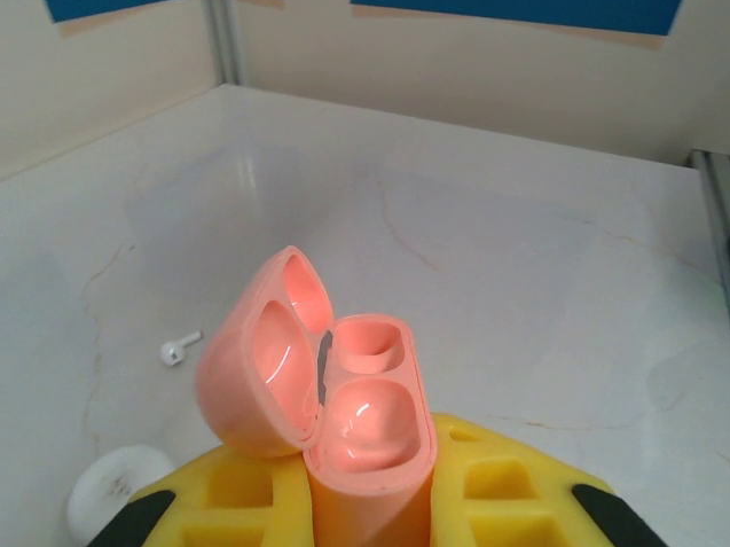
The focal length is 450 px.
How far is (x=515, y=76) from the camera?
60.9 cm

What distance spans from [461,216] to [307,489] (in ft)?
1.33

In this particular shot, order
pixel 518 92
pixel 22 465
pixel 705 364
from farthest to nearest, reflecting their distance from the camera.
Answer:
pixel 518 92, pixel 705 364, pixel 22 465

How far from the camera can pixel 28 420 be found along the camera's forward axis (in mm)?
269

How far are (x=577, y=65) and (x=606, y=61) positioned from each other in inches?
1.34

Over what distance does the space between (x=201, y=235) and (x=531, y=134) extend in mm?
479

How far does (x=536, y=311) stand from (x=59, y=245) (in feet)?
1.36

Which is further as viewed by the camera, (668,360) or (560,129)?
(560,129)

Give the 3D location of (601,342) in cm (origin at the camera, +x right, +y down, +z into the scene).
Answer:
(16.8, 4.9, 31.9)

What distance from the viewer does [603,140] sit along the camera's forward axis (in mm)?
608

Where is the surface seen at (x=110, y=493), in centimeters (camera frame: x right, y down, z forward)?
(-12.3, 10.6, 21.5)

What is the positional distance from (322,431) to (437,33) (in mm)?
664

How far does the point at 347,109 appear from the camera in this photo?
670 millimetres

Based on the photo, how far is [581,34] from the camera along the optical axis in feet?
1.81

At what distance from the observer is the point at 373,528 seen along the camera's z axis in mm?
66

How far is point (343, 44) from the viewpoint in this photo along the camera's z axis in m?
0.69

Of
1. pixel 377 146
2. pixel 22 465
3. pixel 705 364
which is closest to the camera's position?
pixel 22 465

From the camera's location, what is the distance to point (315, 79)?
74.2 cm

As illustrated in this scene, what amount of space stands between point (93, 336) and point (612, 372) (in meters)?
0.36

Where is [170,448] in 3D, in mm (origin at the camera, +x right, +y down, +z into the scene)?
(-111, 100, 255)

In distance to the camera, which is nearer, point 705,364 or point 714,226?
point 705,364

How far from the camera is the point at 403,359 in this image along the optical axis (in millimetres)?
93

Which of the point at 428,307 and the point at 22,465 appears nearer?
the point at 22,465
